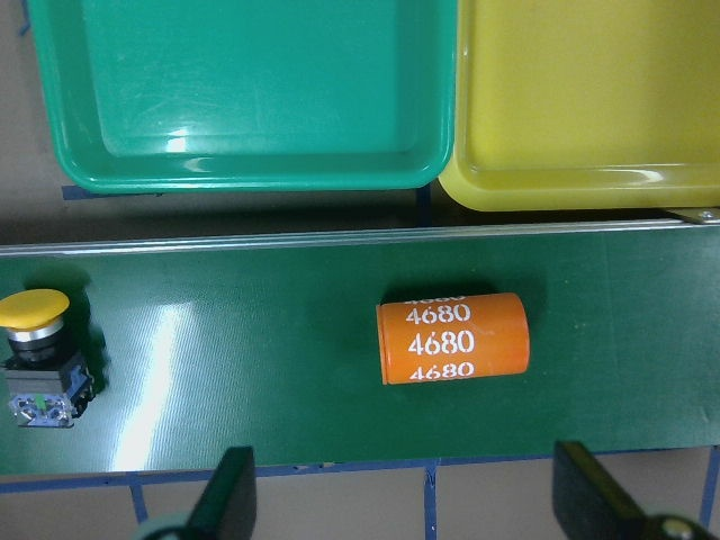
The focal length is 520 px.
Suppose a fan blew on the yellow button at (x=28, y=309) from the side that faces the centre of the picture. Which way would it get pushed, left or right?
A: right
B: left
B

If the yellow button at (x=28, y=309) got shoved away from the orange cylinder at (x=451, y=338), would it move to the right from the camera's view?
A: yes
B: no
B

